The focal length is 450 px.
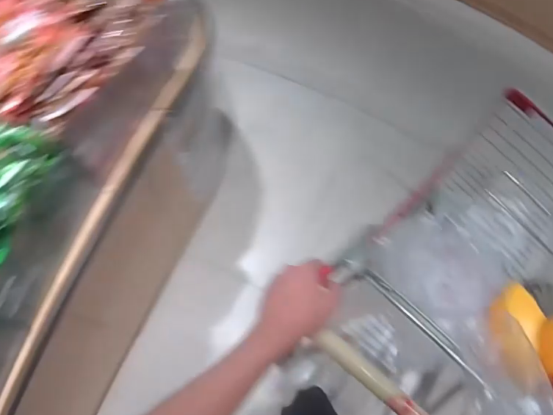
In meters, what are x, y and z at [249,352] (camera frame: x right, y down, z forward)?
(-0.026, 0.149, 0.450)

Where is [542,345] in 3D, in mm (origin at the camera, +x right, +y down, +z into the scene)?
(474, 209, 665)

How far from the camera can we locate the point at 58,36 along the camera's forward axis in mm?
640

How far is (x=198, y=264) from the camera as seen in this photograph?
1.453 metres

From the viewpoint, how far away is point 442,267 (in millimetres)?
759

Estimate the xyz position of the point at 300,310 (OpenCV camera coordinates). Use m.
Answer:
(0.028, 0.116, 0.506)

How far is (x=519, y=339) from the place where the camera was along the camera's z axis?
0.567 m

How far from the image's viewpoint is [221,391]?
41.4 centimetres

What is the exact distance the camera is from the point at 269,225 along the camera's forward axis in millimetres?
1609

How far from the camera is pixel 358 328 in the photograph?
1529 mm

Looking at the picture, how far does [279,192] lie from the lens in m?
1.697

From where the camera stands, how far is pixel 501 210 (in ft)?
3.717
